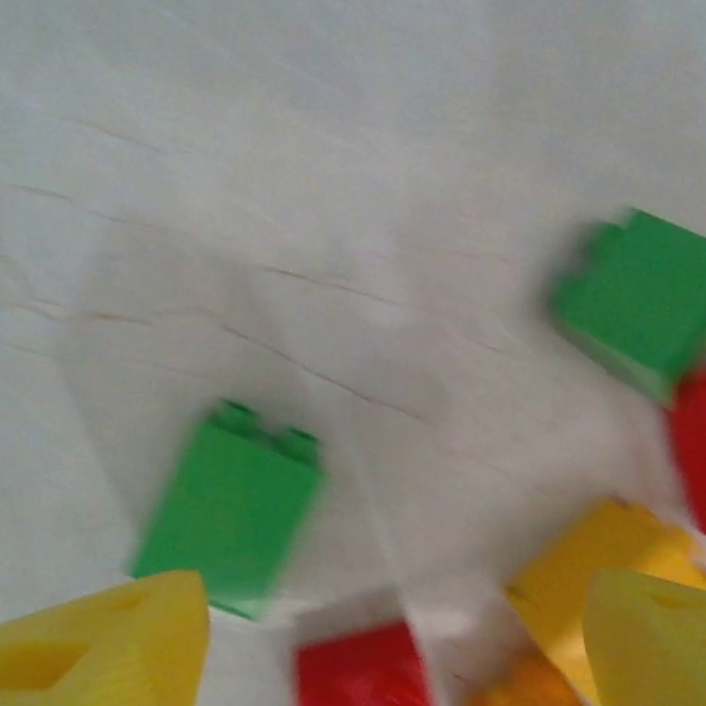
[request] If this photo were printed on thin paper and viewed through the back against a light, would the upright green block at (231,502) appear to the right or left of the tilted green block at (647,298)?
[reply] right
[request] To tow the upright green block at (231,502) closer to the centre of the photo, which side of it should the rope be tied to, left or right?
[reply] right
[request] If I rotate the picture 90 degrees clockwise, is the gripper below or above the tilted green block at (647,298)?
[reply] above
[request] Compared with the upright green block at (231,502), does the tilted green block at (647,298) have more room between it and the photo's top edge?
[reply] no
